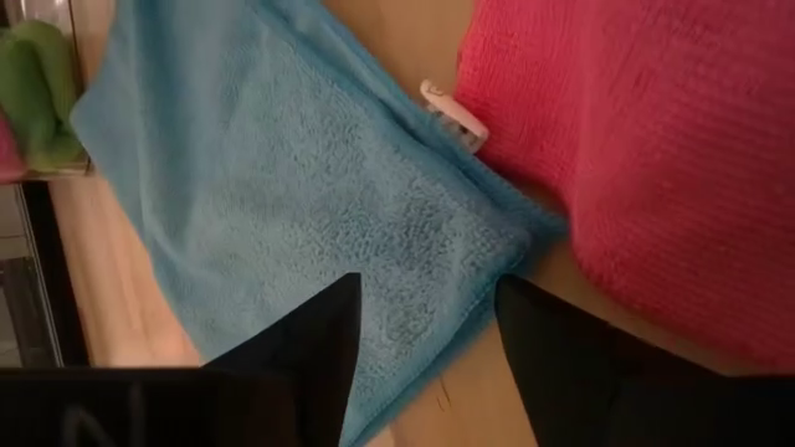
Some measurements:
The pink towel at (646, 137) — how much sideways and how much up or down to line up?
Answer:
The alignment correction needed for the pink towel at (646, 137) in the gripper's own frame is 3.7 cm right and 4.5 cm up.
